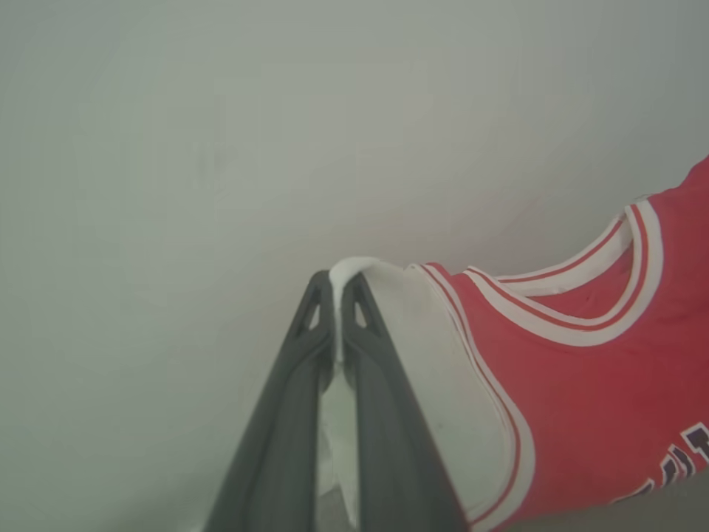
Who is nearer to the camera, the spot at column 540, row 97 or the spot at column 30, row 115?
spot at column 30, row 115
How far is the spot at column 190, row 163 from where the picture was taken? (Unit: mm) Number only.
269
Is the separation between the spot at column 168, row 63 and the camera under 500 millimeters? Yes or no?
Yes
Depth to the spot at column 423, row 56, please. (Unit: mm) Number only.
282
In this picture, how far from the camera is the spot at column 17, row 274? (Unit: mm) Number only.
269
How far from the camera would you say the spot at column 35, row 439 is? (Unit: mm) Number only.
347
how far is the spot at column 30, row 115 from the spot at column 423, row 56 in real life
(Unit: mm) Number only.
284
